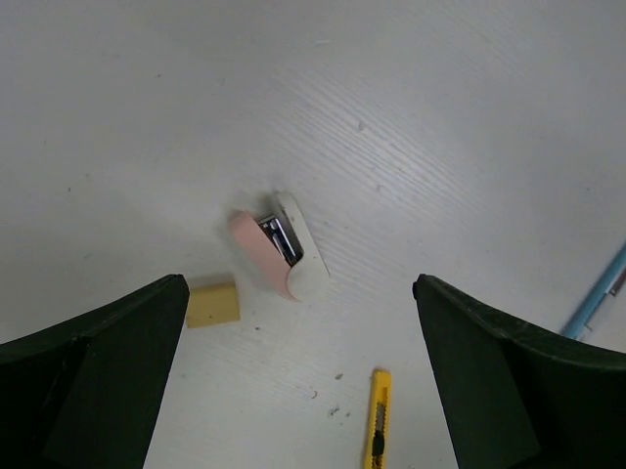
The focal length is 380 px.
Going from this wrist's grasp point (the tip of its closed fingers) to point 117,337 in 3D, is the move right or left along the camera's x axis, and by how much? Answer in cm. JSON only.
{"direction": "left", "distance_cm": 4.5}

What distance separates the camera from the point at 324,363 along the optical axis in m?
0.268

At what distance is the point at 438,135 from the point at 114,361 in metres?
0.232

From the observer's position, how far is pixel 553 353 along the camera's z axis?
0.073 metres

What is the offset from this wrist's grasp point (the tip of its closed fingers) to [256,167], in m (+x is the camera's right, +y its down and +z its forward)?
(-0.030, -0.060, 0.083)

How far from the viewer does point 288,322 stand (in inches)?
10.06

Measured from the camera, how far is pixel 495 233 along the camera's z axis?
0.923ft

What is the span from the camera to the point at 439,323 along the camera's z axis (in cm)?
12.4

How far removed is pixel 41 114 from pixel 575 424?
253 mm

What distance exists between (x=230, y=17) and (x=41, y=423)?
0.706 ft

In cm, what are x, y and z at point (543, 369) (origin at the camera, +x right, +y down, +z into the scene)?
(4.1, 2.3, 6.8)

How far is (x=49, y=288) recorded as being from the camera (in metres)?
0.217

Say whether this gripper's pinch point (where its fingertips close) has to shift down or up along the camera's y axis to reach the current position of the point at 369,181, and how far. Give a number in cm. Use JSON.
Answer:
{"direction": "up", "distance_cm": 5.5}

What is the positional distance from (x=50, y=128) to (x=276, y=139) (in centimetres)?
12.2

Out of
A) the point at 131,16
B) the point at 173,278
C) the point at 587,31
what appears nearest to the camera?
the point at 173,278

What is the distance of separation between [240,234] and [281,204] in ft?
0.094

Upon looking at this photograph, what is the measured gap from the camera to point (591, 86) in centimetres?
27.8

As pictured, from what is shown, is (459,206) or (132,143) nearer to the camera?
(132,143)

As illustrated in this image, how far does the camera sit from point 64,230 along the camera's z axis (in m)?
0.214

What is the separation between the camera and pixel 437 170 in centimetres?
26.1

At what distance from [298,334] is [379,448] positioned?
11.0 cm

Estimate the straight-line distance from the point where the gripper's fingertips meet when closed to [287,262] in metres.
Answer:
0.075

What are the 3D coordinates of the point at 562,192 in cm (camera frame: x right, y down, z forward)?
(18.9, -3.6, 28.9)

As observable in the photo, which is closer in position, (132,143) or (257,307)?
(132,143)

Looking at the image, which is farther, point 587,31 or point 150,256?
point 587,31

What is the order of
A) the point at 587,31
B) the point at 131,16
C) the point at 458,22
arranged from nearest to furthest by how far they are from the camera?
the point at 131,16 → the point at 458,22 → the point at 587,31

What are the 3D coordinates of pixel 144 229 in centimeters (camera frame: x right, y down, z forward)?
(-10.1, -0.6, 22.4)
